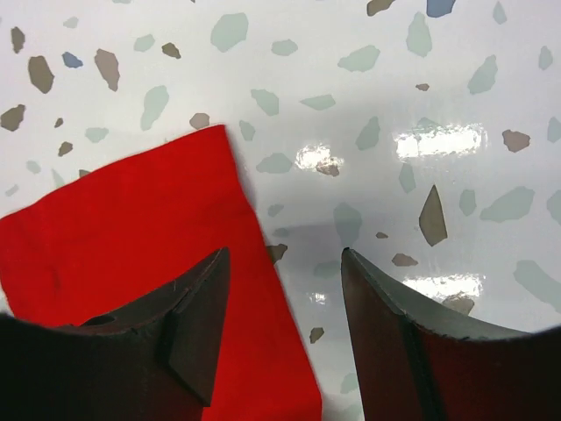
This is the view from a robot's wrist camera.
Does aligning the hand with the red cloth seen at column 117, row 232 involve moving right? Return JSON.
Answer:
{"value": false}
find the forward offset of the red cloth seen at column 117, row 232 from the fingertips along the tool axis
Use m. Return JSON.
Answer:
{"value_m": 0.029}
